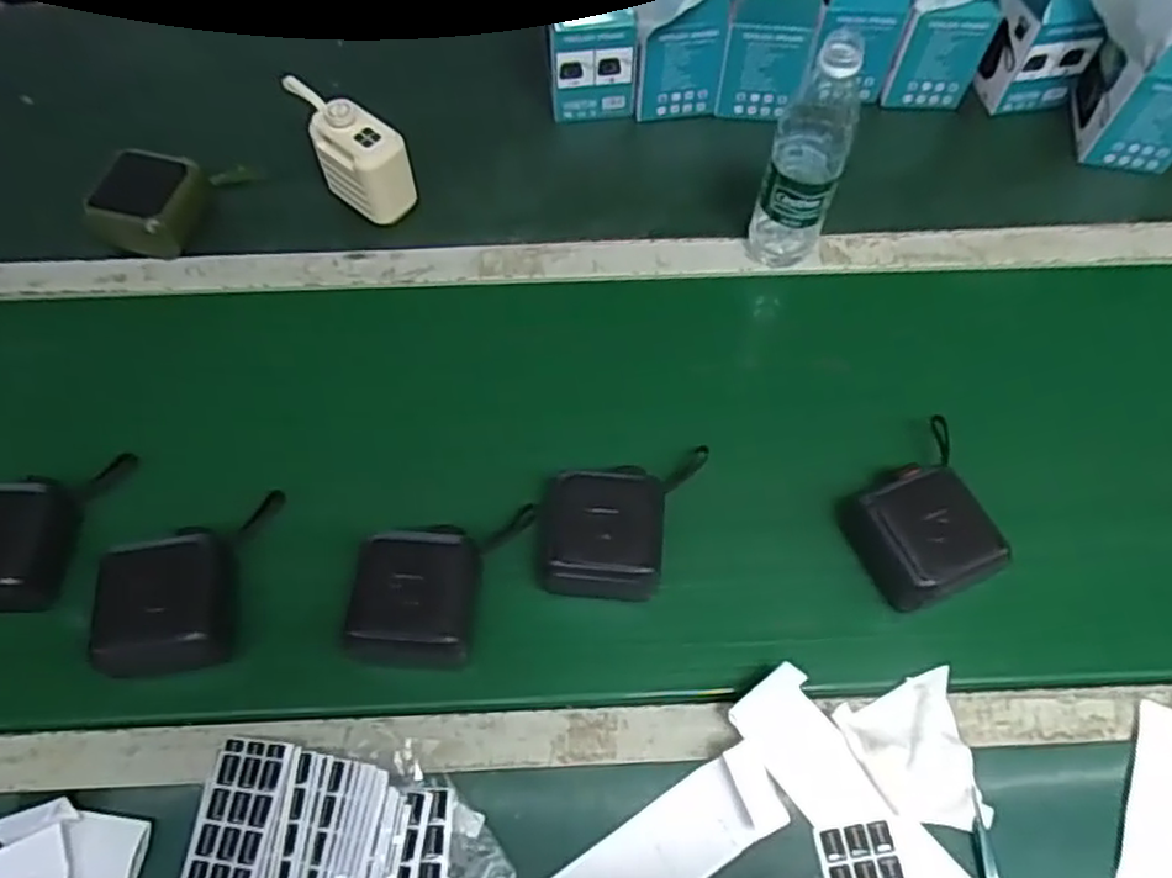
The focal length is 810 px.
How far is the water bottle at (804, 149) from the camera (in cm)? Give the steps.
Opposite edges: (848, 28), (768, 267)
True size ≈ 21.9 cm
Apparent size = √((848 - 768)² + (267 - 28)²) = 252 px
Distance from the camera = focal length · true size / apparent size = 810 · 21.9 / 252 = 70.4 cm
